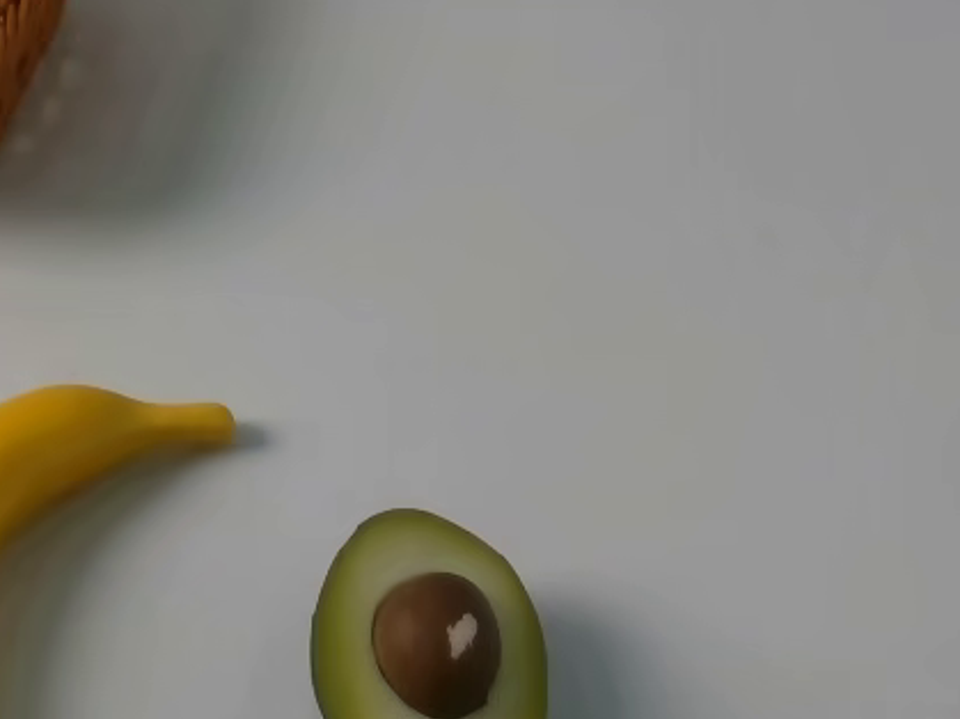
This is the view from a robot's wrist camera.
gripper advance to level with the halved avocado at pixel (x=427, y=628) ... 0.200 m.
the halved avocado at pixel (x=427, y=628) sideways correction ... 0.011 m to the right.
